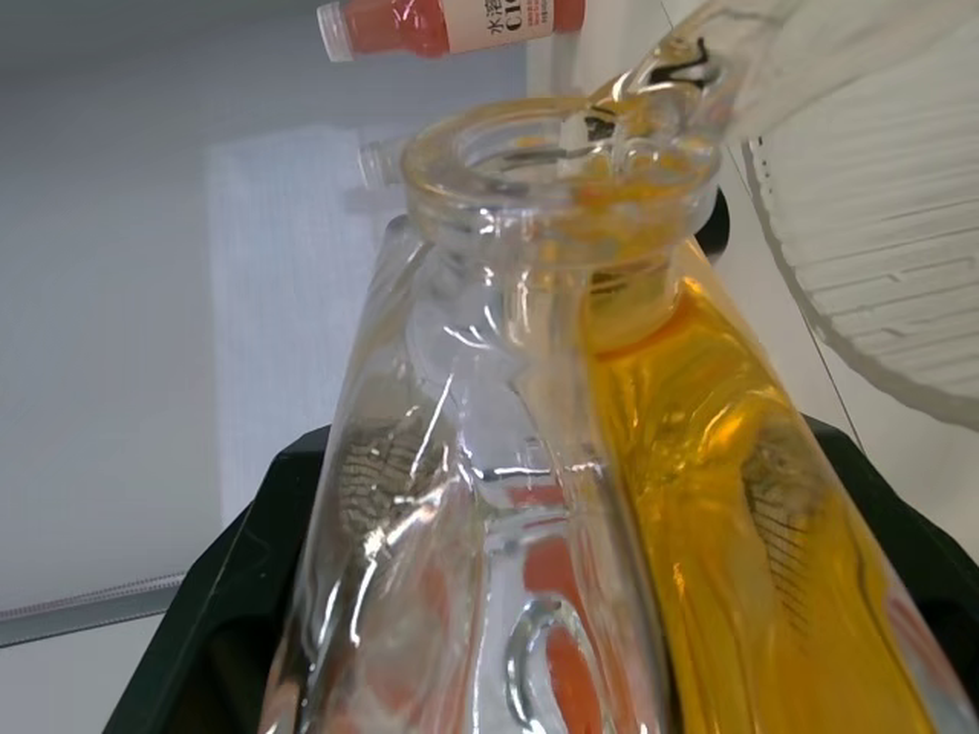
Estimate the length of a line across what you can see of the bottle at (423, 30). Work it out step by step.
True span ≈ 19.1 cm
Edge pixels: (321, 30), (575, 30)
Apparent span = 575 - 321 = 254 px
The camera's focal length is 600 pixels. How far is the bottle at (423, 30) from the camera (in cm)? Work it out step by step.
Depth = focal length × true span / apparent span = 600 × 19.1 / 254 = 45.1 cm
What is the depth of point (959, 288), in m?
0.160
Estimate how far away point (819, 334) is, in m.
0.227
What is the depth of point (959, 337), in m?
0.163
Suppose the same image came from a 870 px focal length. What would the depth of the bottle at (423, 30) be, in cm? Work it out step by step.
Depth = focal length × true span / apparent span = 870 × 19.1 / 254 = 65.4 cm
